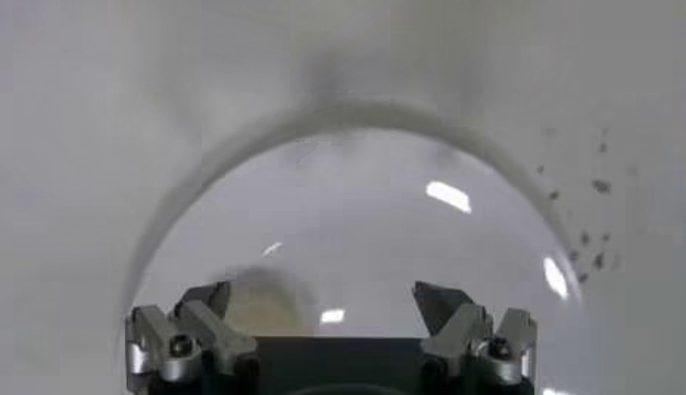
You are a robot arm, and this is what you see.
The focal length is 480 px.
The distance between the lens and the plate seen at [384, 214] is 344 mm.
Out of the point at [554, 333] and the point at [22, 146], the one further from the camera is the point at [554, 333].
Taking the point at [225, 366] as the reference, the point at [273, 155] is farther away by 167 mm.
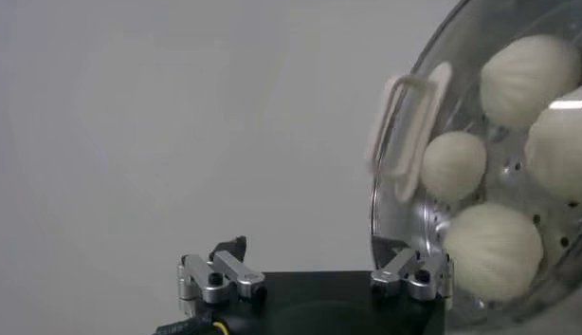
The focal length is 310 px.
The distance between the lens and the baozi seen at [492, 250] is 228 mm.
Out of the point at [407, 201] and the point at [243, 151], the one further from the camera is the point at [243, 151].
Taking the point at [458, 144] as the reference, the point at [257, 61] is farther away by 264 mm.
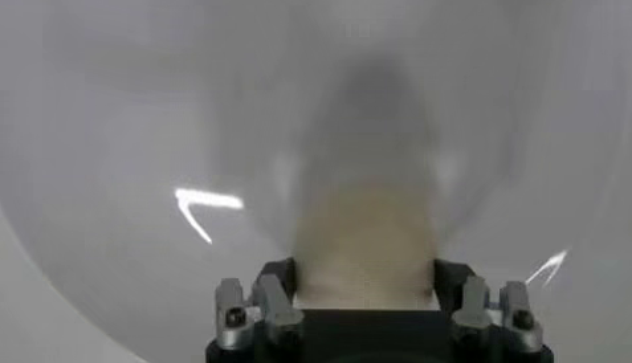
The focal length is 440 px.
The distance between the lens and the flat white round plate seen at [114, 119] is 229 mm.
